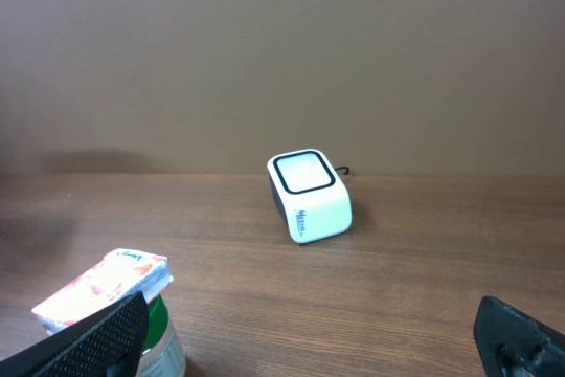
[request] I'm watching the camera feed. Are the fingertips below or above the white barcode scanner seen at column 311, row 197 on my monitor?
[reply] below
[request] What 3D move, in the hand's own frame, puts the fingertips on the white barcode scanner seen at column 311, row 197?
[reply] left by 0.3 centimeters; down by 12.4 centimeters; forward by 32.5 centimeters
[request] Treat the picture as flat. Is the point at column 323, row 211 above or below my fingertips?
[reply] above
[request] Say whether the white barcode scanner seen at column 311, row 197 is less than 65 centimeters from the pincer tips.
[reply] yes
